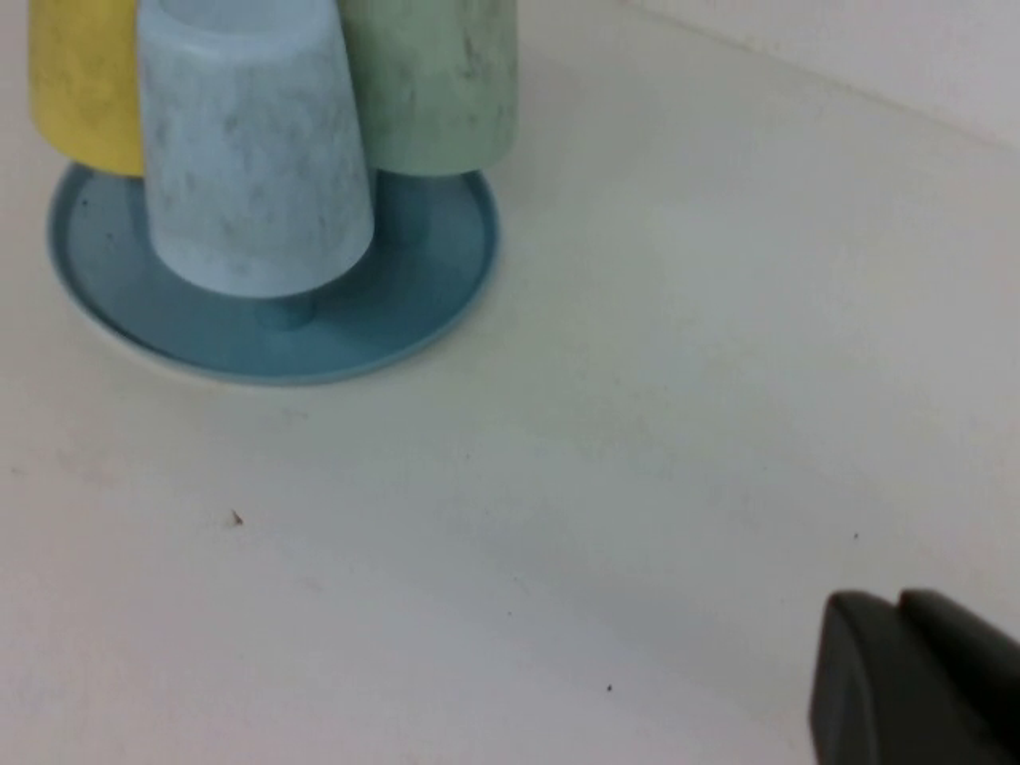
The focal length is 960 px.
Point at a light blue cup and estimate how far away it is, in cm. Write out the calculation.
Position in the image: (257, 176)
Edge pixels: (146, 152), (361, 141)
Size in the image = √((361 − 146)² + (152 − 141)²) = 215 px
Actual size ≈ 7.2 cm
Depth = focal length × actual size ÷ size in the image = 960 × 7.2 ÷ 215 = 32.1 cm
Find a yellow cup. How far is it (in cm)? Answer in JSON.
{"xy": [83, 70], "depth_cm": 33.4}
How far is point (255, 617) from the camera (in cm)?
32.1
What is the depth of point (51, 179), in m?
0.432
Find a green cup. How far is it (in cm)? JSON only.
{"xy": [434, 62], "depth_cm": 35.5}
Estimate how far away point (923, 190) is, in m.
0.501
